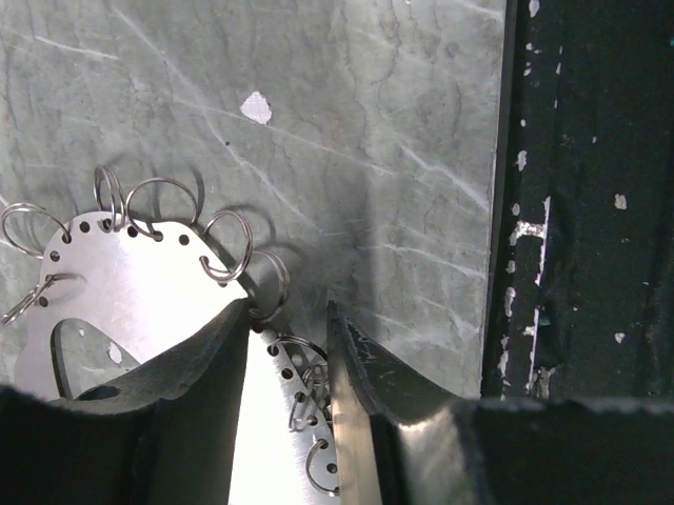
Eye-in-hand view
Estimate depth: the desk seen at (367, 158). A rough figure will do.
0.14 m.
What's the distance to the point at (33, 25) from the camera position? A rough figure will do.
0.15 m.
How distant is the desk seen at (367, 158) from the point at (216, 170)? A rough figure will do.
0.05 m.
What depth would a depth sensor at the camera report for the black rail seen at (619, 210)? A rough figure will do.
0.13 m.
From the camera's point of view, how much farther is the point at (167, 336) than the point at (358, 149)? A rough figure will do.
0.02 m.
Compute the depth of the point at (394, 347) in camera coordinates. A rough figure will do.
0.15 m.
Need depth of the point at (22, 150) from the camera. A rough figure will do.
0.16 m.
